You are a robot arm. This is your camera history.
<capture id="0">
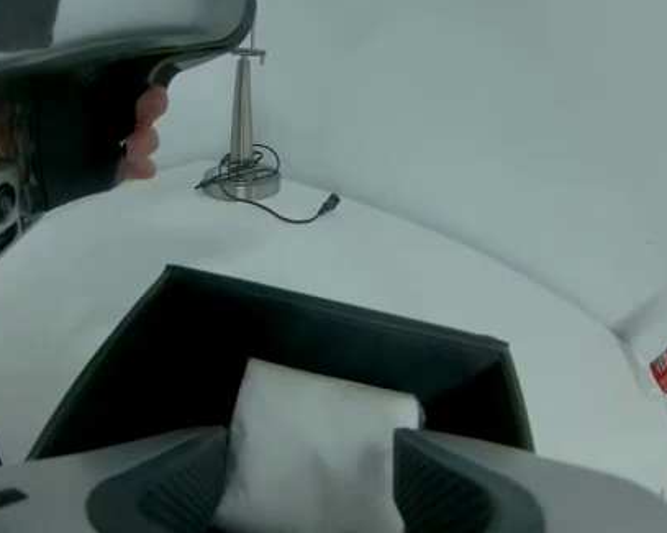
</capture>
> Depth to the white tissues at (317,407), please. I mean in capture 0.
0.093 m.
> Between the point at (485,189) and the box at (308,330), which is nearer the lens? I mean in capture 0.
The box at (308,330).
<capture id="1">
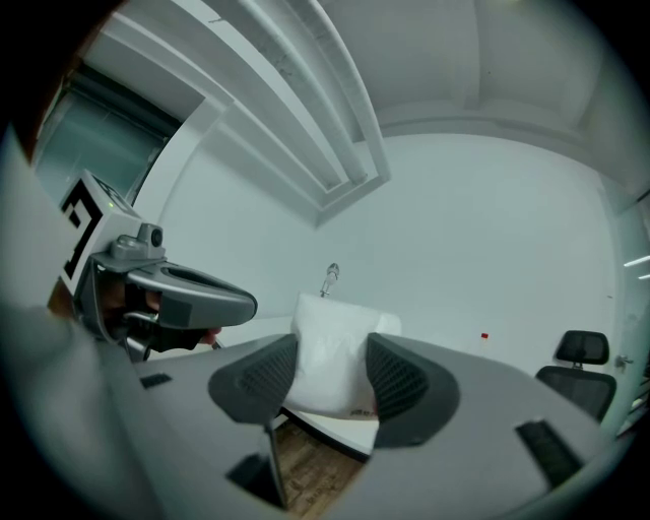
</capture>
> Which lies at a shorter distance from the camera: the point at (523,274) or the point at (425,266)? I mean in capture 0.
The point at (425,266).
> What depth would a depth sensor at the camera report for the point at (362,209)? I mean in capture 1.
1.028 m.
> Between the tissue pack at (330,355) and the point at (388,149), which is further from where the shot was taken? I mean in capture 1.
The point at (388,149).
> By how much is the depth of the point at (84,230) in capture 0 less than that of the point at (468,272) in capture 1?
0.325 m.
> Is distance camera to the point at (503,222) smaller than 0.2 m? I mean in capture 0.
No.
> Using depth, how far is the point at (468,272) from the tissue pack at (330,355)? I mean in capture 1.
0.884 m.
